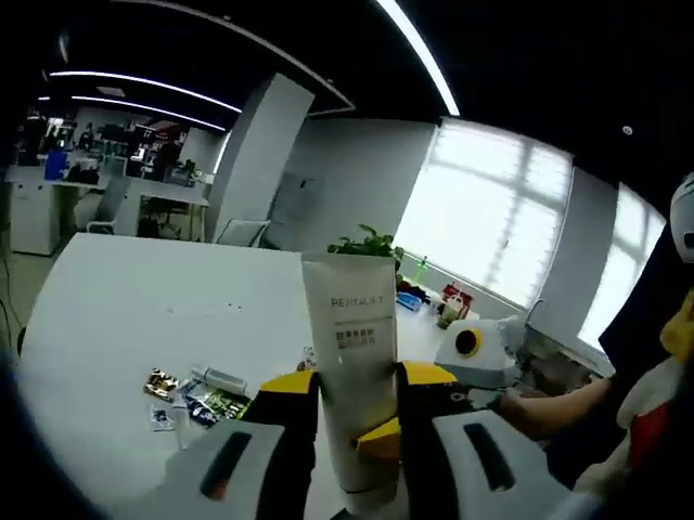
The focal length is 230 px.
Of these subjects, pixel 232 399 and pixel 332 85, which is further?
pixel 332 85

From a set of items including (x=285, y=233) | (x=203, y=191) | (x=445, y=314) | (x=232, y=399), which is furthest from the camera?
(x=203, y=191)

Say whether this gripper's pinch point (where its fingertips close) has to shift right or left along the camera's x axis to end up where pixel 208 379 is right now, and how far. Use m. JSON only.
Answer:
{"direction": "left", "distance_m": 0.268}

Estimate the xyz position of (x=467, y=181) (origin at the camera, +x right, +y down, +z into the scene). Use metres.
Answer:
(1.283, -0.866, 2.188)

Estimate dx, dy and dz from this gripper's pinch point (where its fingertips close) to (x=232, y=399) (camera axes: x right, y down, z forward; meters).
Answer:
(-0.223, 0.214, 0.208)

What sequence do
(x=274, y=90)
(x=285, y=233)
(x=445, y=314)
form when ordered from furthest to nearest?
(x=285, y=233), (x=274, y=90), (x=445, y=314)

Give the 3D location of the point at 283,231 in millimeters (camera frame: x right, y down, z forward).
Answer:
(-1141, -483, 3722)

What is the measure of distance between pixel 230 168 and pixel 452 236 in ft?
8.978

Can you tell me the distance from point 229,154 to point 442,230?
2801mm

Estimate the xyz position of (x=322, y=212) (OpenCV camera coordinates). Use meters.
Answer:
(-0.420, -0.687, 3.275)

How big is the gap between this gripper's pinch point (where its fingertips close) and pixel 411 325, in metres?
0.978

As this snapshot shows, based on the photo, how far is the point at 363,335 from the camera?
0.382 feet

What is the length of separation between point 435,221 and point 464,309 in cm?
139.0

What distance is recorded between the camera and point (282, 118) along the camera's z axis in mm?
2506

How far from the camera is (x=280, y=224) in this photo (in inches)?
148.26

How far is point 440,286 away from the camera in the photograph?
7.635 ft

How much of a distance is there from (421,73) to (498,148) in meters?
1.228

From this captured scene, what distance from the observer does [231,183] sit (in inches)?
95.65

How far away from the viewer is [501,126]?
184.2 centimetres

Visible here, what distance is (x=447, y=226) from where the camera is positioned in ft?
7.651

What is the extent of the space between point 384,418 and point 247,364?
0.446 metres

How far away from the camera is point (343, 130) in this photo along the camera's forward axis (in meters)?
3.184

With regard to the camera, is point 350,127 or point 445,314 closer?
point 445,314

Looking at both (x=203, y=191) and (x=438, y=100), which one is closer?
(x=438, y=100)

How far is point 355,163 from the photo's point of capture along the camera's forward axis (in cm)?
301.5

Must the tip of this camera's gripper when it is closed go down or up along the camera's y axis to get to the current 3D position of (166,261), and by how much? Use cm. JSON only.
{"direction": "up", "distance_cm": 4.4}

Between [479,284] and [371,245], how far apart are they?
1.635 metres
